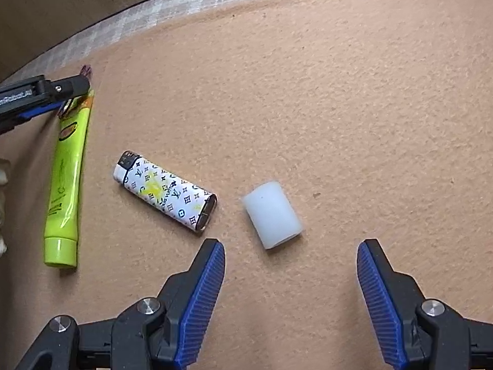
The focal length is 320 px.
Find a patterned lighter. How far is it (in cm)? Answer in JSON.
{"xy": [166, 192], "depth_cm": 17.3}
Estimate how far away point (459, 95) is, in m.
0.150
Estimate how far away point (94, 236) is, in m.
0.195
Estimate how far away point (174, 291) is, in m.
0.084
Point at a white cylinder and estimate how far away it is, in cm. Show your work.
Pixel: (271, 215)
Edges: (257, 186), (285, 241)
Size in the image = sqrt((285 - 257)**2 + (241 - 186)**2) = 62 px
Actual size ~ 3.0 cm
Depth = focal length * actual size / size in the image = 320 * 3.0 / 62 = 15.5 cm
